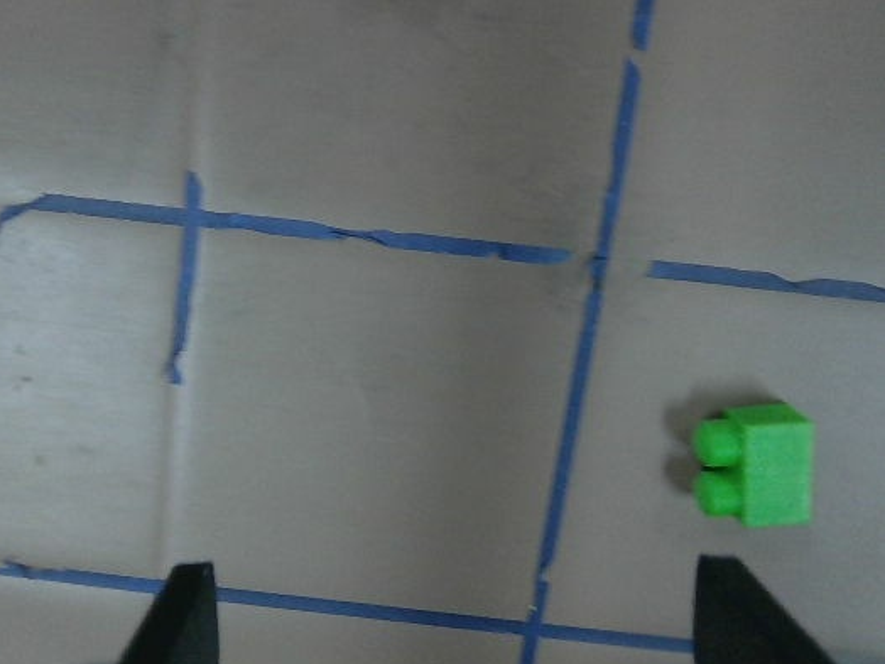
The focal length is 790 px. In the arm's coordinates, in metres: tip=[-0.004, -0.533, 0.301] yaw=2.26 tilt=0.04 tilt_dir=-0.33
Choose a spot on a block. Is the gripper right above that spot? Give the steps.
Block: at (755, 453)
Going straight down, the gripper lands at: (432, 323)
Gap right in the image ≈ 0.180 m
Gap up in the image ≈ -0.073 m
Image right, in the arm's axes = (cos(yaw), sin(yaw)) = (cos(2.26), sin(2.26)) = (-0.636, 0.772)
Image up, in the arm's axes = (-sin(yaw), cos(yaw)) = (-0.772, -0.636)
Move = gap right × image right + gap up × image up = 0.180 × (-0.636, 0.772) + (-0.073) × (-0.772, -0.636) = (-0.058, 0.185) m
Goal = tip + move = (-0.004, -0.533) + (-0.058, 0.185) = (-0.062, -0.348) m
Length of the move = √((-0.058)² + 0.185²) = 0.194 m
Lined up (within 0.02 m)? 0.194 ≥ 0.02, so no
